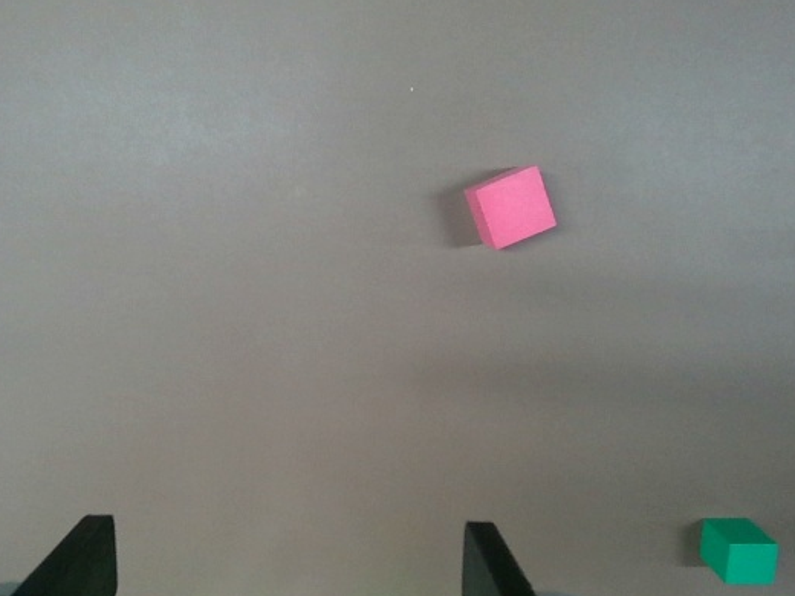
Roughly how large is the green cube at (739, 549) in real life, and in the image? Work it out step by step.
True size ≈ 7.0 cm
Opposite edges: (739, 518), (739, 584)
Apparent size = 584 − 518 = 66 px
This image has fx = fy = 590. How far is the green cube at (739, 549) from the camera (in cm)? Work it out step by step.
Distance = focal length × true size / apparent size = 590 × 7.0 / 66 = 62.6 cm
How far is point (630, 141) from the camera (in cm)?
58.0
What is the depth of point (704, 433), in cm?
64.4
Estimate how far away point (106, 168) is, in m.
0.62
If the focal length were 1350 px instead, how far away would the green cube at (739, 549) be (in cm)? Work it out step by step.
Distance = focal length × true size / apparent size = 1350 × 7.0 / 66 = 143.2 cm
